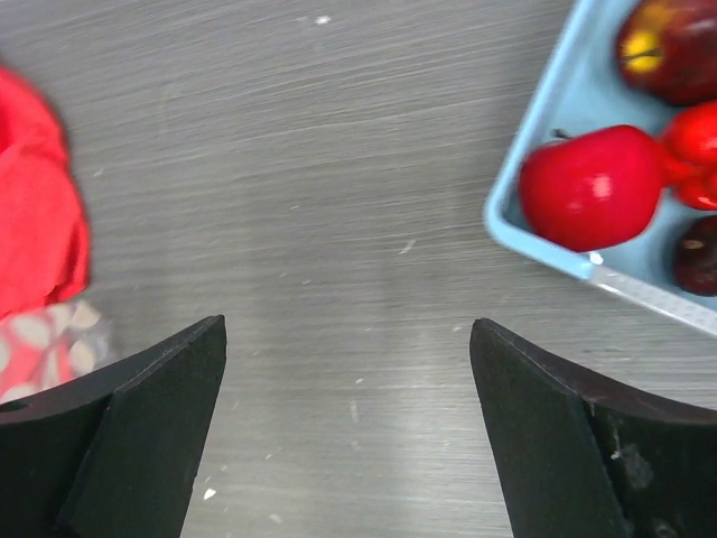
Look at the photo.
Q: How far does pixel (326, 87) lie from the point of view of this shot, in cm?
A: About 37.2 cm from the camera.
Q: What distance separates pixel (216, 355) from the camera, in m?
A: 0.140 m.
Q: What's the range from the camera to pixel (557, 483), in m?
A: I'd say 0.086 m.
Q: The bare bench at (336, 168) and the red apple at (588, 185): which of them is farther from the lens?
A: The bare bench sits farther back.
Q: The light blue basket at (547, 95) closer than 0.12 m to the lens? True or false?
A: False.
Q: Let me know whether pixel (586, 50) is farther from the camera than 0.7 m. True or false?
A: False.
